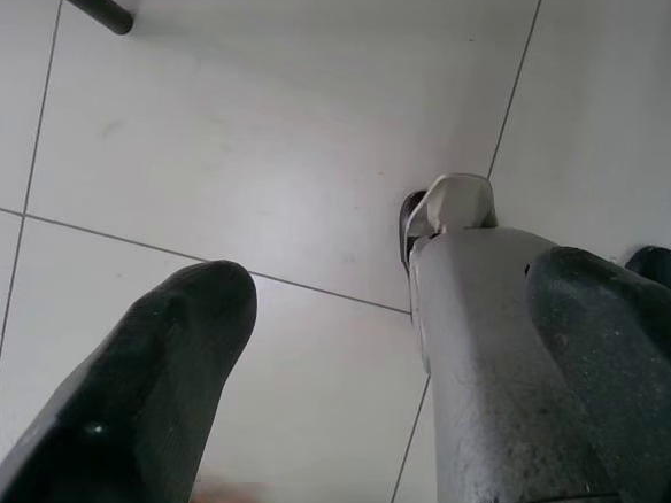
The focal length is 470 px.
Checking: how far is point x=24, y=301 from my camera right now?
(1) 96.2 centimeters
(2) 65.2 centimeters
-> 2
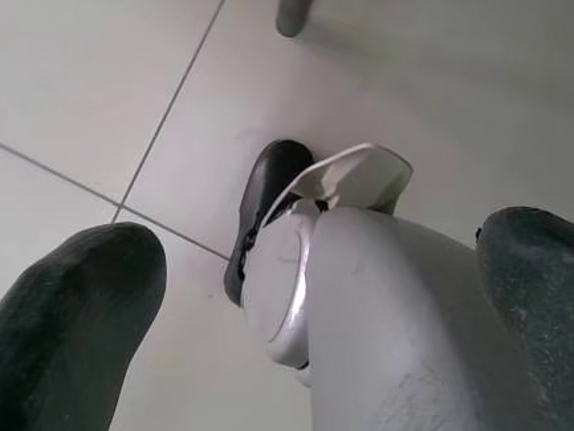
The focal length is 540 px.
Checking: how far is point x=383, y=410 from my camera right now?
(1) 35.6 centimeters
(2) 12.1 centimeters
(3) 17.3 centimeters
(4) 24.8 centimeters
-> 2
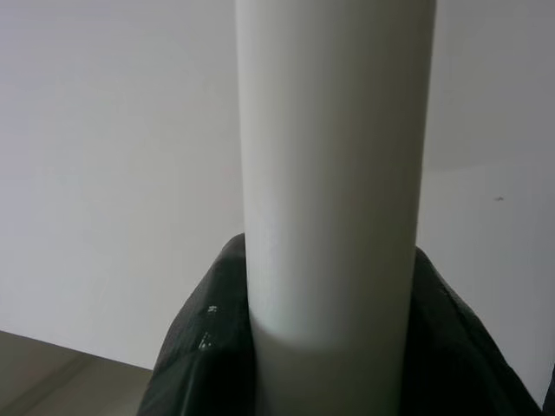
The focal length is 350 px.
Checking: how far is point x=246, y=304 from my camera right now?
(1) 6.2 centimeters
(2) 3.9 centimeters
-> 1
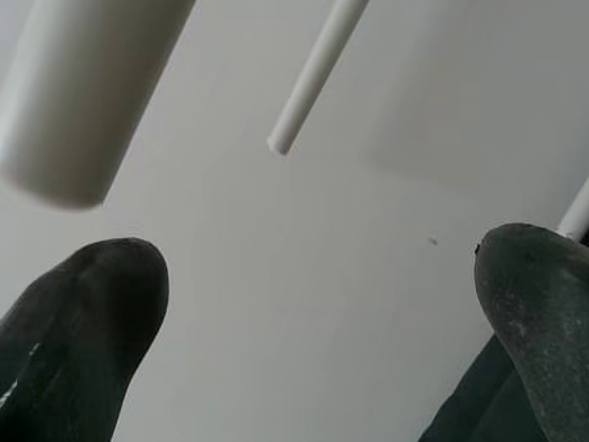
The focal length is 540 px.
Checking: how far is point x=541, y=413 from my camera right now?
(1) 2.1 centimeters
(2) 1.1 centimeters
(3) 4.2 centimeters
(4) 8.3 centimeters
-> 4
